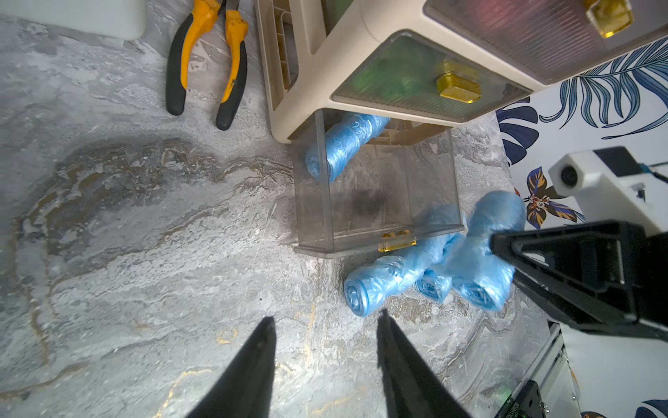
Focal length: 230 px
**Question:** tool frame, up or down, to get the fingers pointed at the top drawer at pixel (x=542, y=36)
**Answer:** up

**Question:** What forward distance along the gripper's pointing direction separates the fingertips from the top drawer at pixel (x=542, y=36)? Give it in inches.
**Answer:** 3.5in

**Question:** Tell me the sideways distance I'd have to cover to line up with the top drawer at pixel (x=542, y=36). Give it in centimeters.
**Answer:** right 11.7cm

